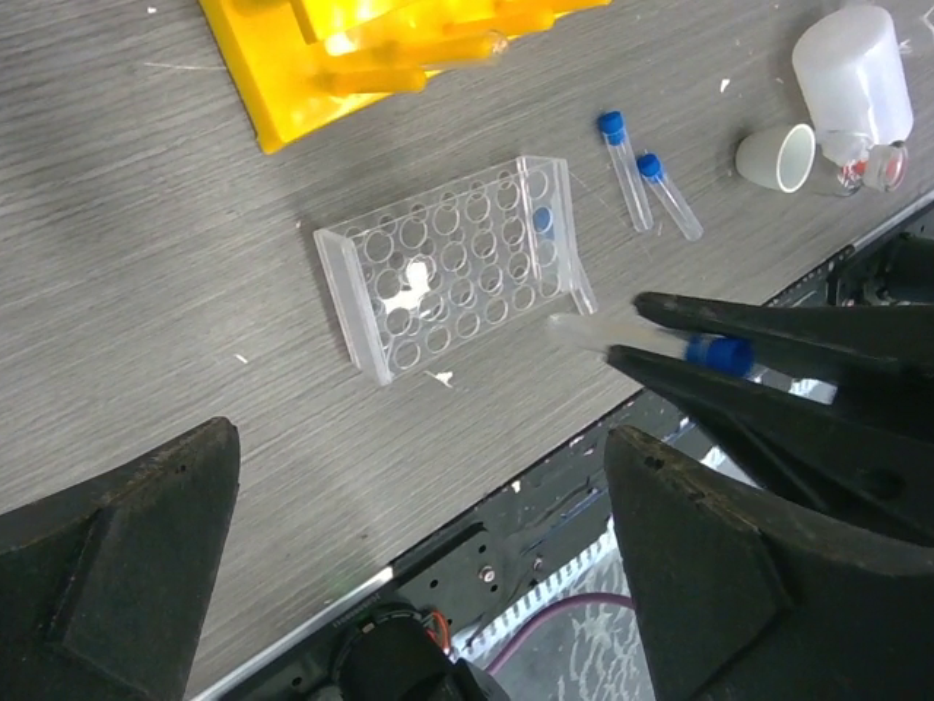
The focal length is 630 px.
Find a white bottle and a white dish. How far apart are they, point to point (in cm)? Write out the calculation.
White bottle: pixel (853, 75), depth ≈ 42.8 cm
White dish: pixel (778, 154), depth ≈ 42.3 cm
Gap in the image plane ≈ 7.8 cm
Depth gap = 42.8 − 42.3 = 0.5 cm
Distance = √(gap in the image plane² + depth gap²) = √(7.8² + 0.5²) = 7.8 cm
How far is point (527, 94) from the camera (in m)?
0.344
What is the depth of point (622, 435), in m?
0.135
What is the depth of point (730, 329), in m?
0.183
